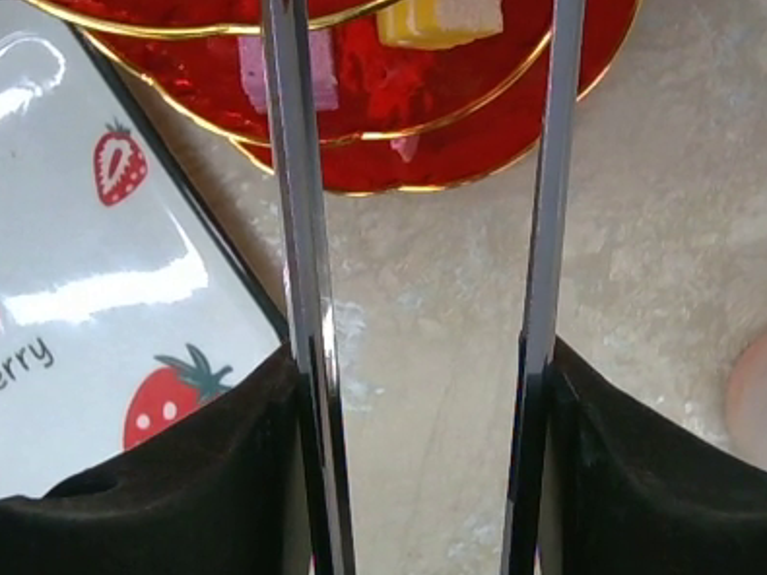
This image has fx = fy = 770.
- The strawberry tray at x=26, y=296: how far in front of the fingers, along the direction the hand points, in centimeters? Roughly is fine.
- Roughly 16 centimeters ahead of the tips.
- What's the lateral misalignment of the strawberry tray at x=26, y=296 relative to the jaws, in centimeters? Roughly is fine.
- About 22 centimeters left.
